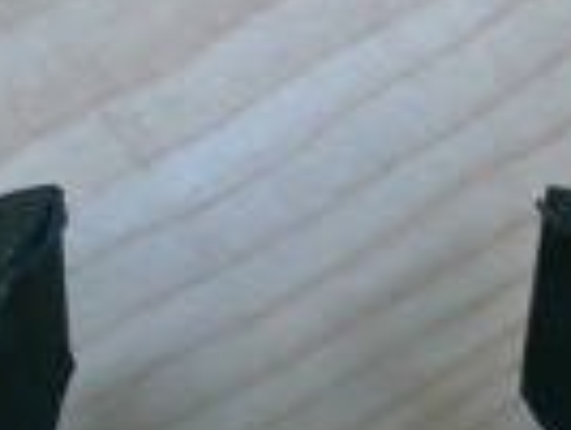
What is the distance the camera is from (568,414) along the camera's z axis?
0.303 feet

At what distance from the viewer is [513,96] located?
0.442ft

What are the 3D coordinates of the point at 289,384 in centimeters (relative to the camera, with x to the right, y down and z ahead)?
(0.0, 2.1, 11.3)

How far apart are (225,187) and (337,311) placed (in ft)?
0.074

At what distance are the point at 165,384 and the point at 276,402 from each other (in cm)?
1.4

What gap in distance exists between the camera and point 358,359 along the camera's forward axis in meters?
0.115

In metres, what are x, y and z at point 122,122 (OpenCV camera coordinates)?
(-0.022, -0.012, 0.127)

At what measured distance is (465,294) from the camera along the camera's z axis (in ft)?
0.395

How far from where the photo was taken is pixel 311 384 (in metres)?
0.113

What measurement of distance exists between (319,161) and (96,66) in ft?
0.112

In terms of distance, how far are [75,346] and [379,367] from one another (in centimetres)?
3.8

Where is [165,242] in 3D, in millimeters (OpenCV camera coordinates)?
(-16, 4, 120)

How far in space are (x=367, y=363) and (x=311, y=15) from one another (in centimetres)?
5.3

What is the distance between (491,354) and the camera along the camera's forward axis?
0.117 m

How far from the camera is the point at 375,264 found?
12.1 centimetres

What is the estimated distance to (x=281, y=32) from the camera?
136mm

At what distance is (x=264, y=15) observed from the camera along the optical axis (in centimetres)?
13.7

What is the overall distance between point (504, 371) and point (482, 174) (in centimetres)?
2.8
